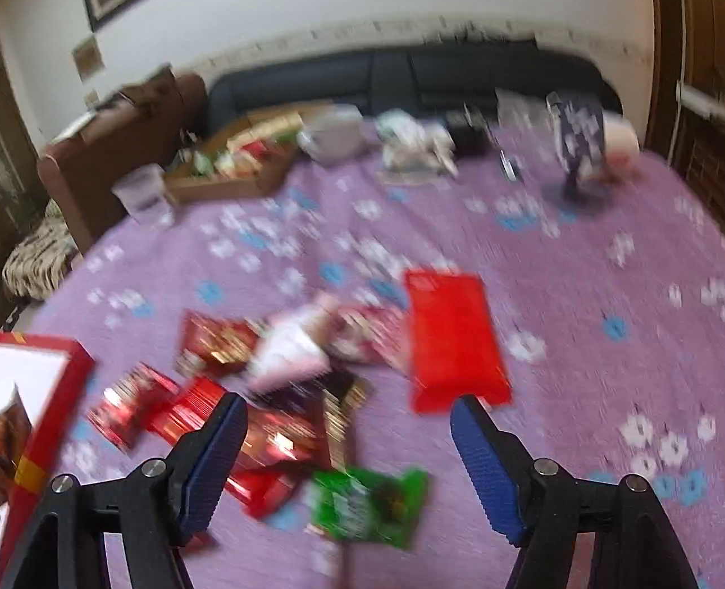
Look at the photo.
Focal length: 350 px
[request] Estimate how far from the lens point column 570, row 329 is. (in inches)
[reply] Point column 570, row 329 sits about 8.6 inches away.
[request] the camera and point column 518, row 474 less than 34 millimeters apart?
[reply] no
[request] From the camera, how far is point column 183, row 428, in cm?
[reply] Approximately 18.4 centimeters.
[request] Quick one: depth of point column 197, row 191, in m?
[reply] Roughly 0.424 meters.
